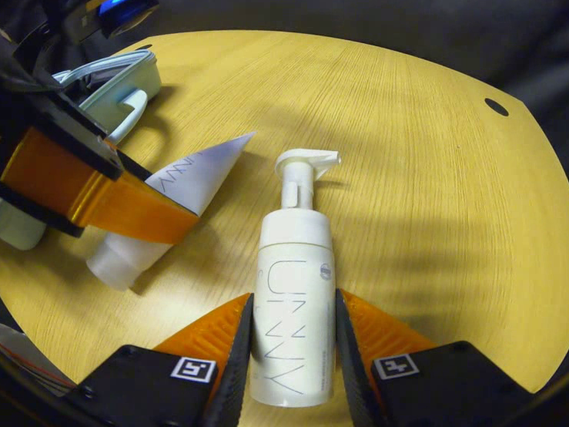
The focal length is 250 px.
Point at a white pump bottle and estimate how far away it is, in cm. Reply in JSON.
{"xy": [295, 280], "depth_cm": 11.7}
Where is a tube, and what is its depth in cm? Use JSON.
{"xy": [195, 176], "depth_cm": 16.1}
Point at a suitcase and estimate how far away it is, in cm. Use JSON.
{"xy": [118, 83], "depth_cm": 19.3}
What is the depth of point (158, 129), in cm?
24.5
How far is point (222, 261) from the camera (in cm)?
15.8
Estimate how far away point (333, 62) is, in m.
0.359
